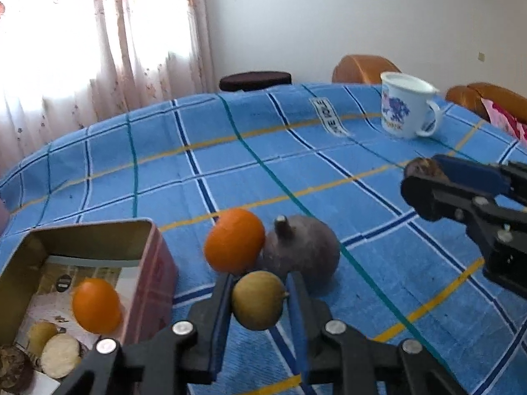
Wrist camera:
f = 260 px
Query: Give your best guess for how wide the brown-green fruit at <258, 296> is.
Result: about 2.3 cm
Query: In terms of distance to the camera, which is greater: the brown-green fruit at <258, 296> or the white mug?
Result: the white mug
